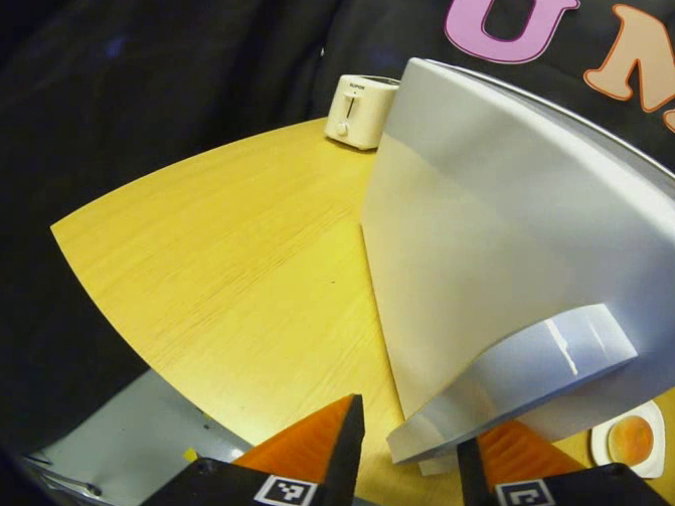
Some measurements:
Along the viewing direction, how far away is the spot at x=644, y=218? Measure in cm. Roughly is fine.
It's about 5 cm away.

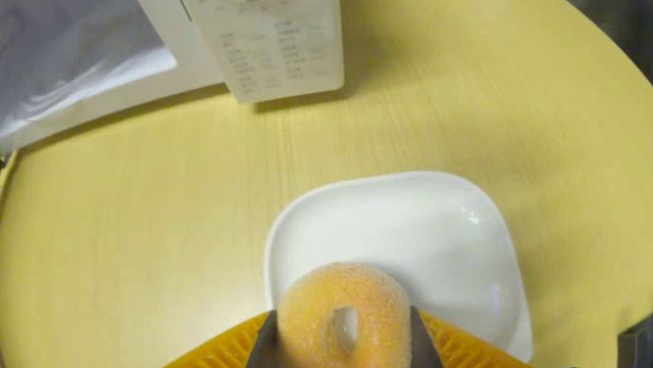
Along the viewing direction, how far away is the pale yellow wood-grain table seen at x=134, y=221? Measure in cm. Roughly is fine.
It's about 20 cm away.

